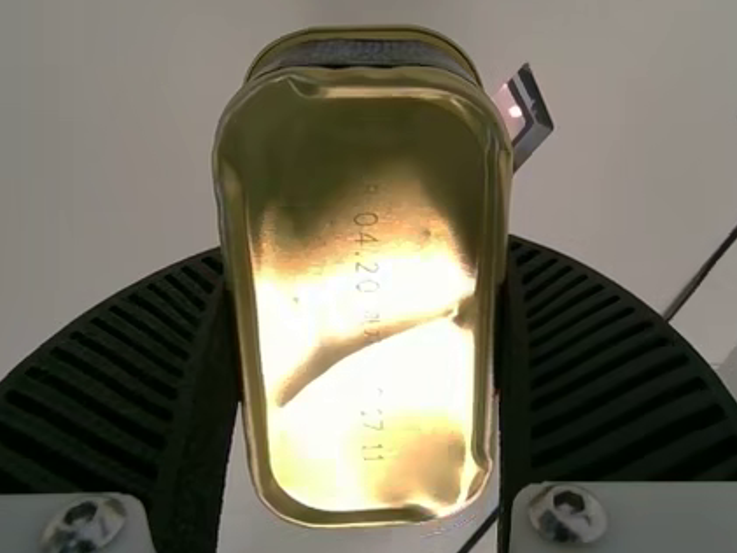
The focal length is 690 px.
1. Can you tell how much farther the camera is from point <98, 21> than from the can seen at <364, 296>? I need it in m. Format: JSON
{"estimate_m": 0.122}
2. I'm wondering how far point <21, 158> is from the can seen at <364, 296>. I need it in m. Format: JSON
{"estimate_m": 0.185}
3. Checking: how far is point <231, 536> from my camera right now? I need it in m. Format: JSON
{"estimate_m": 0.451}
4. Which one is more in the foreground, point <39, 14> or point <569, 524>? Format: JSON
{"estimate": "point <569, 524>"}
